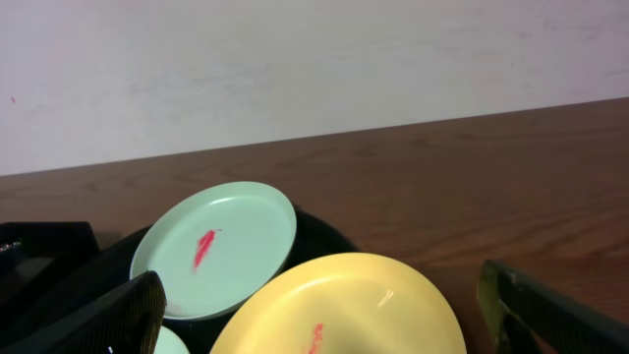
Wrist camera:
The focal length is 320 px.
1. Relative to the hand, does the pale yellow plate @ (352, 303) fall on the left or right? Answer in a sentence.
The side of the gripper that the pale yellow plate @ (352, 303) is on is the right.
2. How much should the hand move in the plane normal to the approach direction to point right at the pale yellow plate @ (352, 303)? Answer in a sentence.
The sideways and vertical offset from the gripper's axis to the pale yellow plate @ (352, 303) is 0.033 m to the right and 0.135 m down.
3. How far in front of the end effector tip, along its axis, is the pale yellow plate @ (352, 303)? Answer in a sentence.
The pale yellow plate @ (352, 303) lies ahead of the gripper tips, along the gripper axis, by 0.125 m.
